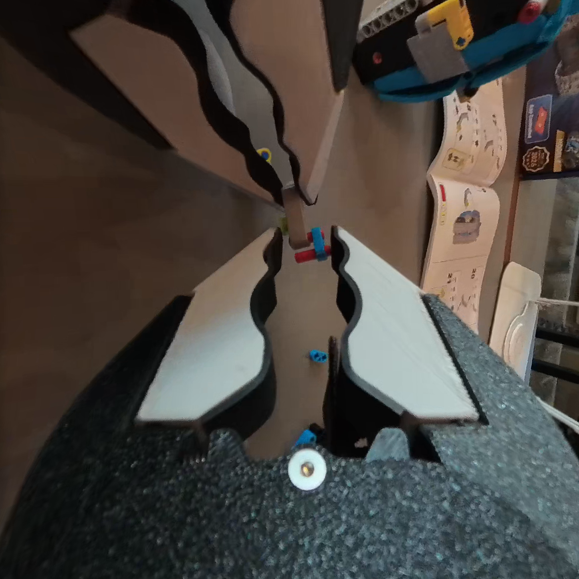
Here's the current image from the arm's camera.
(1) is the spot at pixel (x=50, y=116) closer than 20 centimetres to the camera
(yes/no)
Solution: Yes.
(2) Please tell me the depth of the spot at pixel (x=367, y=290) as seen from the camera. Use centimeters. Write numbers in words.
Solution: Nine centimetres.
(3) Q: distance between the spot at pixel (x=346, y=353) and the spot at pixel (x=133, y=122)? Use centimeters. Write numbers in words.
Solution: Ten centimetres.
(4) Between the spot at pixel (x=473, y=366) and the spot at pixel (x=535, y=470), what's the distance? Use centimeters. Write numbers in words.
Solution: Two centimetres.
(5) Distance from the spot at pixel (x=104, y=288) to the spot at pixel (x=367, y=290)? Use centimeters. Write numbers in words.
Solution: Twelve centimetres.
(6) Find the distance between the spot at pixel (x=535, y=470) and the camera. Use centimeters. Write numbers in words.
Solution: Five centimetres.
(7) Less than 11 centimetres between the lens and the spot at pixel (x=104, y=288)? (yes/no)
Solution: No.
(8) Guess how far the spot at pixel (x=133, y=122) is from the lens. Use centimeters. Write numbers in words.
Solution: Ten centimetres.
